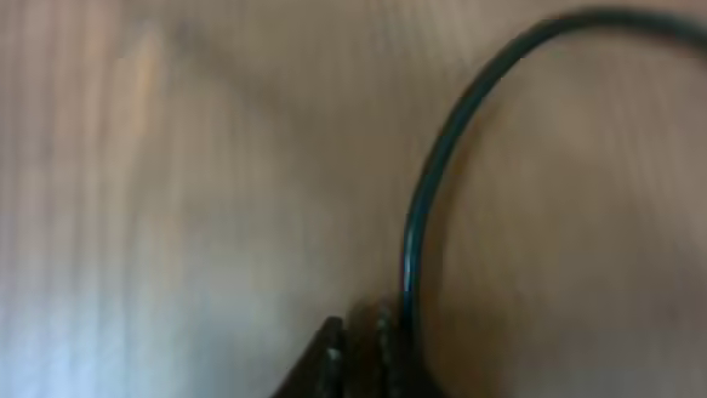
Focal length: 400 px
Point column 475, row 354 appears at a camera distance of 9.9 centimetres.
The estimated distance from point column 649, row 11 to point column 475, row 354 is 10.8 centimetres.
Relative to the camera, point column 290, row 89 sits at a depth of 11.2 centimetres.
As the crow flies, point column 290, row 89 to point column 323, row 344 is 7.0 centimetres.
Point column 323, row 344 lies at roughly 7.7 centimetres from the camera.
The estimated distance from point column 620, row 60 to point column 143, row 161 is 13.7 centimetres.
Point column 143, row 161 has a depth from the camera of 11.2 centimetres.
From the lens, point column 649, row 11 is about 10.9 centimetres away.
